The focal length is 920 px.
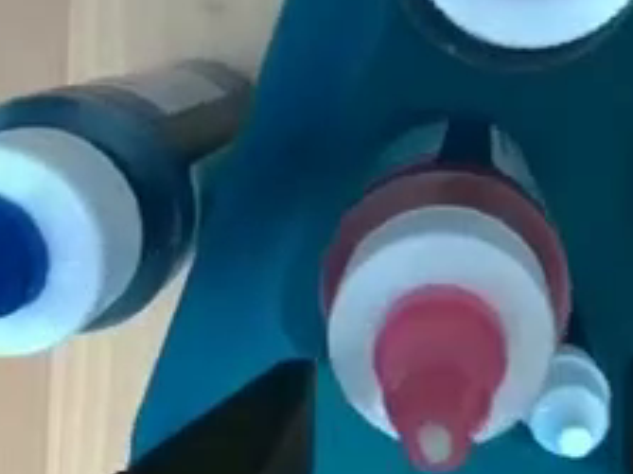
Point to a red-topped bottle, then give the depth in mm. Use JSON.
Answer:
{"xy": [444, 324], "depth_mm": 99}

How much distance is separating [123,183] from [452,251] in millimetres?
45

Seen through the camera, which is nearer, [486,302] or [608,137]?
[486,302]

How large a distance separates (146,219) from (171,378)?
45 millimetres

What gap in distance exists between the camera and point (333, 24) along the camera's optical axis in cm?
15.1

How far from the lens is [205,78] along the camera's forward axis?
0.181 meters

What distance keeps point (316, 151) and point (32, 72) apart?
9.0 cm

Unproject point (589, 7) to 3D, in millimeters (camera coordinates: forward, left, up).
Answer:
(97, -29, 25)

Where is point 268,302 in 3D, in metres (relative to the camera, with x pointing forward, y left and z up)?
(0.159, 0.008, -0.011)

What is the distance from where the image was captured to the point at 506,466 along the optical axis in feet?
0.555

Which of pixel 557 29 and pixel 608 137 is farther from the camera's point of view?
pixel 608 137

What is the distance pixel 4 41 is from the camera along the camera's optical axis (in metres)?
0.213

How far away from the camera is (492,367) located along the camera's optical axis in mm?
99

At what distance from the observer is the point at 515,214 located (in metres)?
0.113

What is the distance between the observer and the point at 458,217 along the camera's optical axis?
0.108 metres

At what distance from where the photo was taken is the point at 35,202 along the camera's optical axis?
4.45 inches

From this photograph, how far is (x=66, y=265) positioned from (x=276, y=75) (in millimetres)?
55
